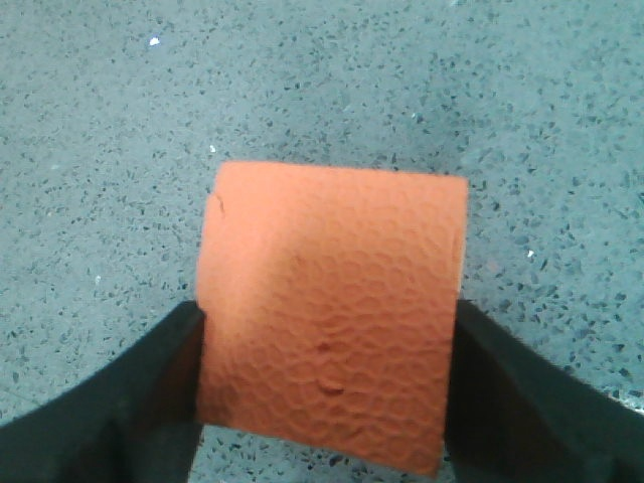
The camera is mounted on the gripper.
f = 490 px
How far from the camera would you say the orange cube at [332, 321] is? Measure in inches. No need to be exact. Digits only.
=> 4
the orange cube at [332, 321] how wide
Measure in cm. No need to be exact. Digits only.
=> 5
